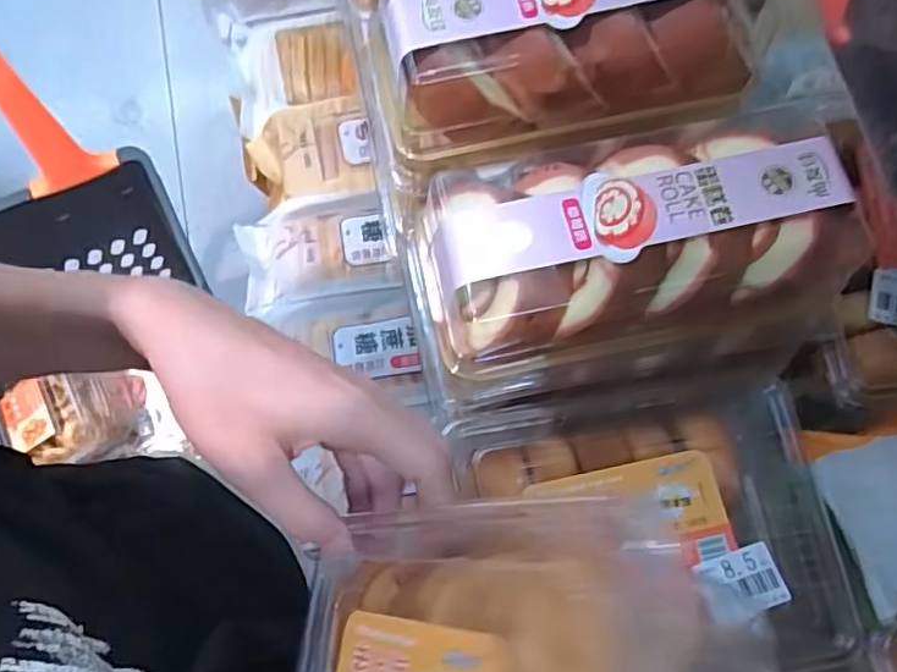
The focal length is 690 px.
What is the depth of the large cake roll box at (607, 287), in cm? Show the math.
Edge pixels: (418, 311), (863, 229)
Actual size ≈ 22.4 cm
Size in the image = √((863 - 418)² + (311 - 229)²) = 452 px
Depth = focal length · actual size / size in the image = 690 · 22.4 / 452 = 34.2 cm
